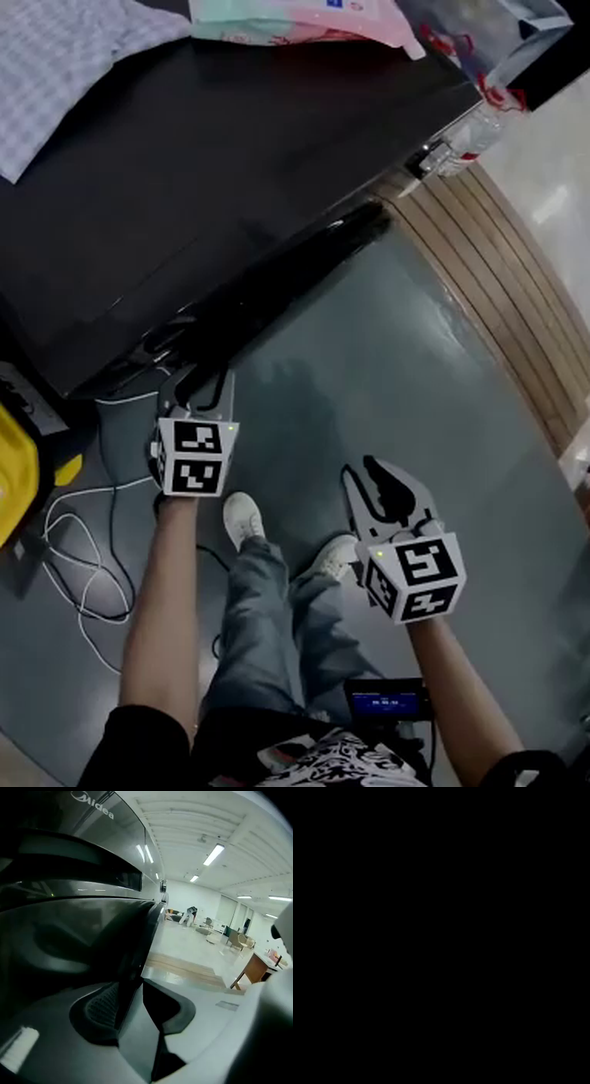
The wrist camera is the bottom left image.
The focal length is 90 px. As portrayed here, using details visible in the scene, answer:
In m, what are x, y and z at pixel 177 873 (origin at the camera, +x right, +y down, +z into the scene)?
(1.648, -3.166, 3.687)

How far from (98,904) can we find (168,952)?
1760mm

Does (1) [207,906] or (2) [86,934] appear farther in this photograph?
(1) [207,906]

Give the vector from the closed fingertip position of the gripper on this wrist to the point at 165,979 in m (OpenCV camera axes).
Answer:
(0.245, 0.437, 0.852)

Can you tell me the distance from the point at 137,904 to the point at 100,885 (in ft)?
0.26

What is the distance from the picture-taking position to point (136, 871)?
0.11 metres

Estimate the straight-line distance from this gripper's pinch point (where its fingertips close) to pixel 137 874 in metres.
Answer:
0.15

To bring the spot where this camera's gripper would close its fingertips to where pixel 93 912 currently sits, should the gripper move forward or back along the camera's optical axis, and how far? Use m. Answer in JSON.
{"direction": "back", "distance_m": 0.050}

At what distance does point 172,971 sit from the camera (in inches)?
45.20

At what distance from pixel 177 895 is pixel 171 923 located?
188.3 cm

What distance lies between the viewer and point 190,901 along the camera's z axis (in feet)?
15.15

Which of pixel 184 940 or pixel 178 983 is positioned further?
pixel 184 940

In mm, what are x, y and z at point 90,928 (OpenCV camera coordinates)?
(-46, -8, 63)

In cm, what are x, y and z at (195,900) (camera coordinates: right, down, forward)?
(285.1, -208.2, 453.7)

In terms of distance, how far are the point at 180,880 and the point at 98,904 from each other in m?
5.69

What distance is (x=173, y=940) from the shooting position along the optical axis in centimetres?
239.0

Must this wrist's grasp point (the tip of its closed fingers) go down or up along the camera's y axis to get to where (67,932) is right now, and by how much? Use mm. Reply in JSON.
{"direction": "up", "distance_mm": 57}

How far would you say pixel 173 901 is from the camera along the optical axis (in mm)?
4796

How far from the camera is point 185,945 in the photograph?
2210 mm

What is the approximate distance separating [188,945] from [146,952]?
2.42m

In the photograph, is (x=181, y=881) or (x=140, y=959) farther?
(x=181, y=881)

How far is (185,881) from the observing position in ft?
14.49

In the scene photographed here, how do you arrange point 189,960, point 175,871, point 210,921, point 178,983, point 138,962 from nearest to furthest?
point 138,962 < point 178,983 < point 189,960 < point 175,871 < point 210,921

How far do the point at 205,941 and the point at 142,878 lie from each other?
3.40 meters

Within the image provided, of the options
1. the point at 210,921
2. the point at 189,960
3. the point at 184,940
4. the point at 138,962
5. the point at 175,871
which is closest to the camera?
the point at 138,962

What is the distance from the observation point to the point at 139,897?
0.14 meters

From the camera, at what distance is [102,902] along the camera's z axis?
0.07 meters
